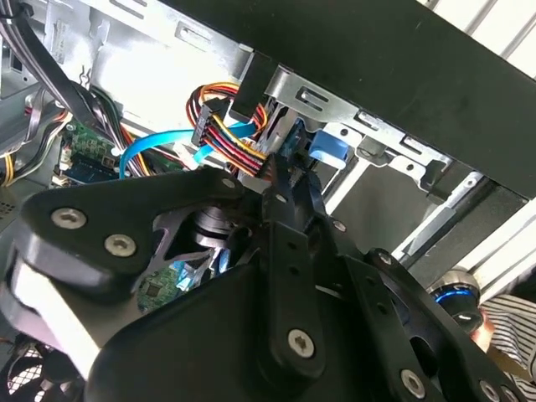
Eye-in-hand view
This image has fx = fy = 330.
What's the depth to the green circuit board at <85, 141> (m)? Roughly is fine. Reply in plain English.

The green circuit board at <85, 141> sits 0.30 m from the camera.

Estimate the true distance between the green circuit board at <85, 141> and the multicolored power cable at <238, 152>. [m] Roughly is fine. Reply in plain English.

The distance separating the green circuit board at <85, 141> and the multicolored power cable at <238, 152> is roughly 0.22 m.

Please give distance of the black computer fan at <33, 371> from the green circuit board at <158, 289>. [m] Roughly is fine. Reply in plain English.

The segment joining the black computer fan at <33, 371> and the green circuit board at <158, 289> has a length of 0.14 m.

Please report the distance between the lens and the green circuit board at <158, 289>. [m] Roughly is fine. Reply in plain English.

The green circuit board at <158, 289> lies at roughly 0.41 m from the camera.

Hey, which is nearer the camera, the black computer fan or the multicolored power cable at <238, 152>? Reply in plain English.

Between the black computer fan and the multicolored power cable at <238, 152>, the lens is nearest to the multicolored power cable.

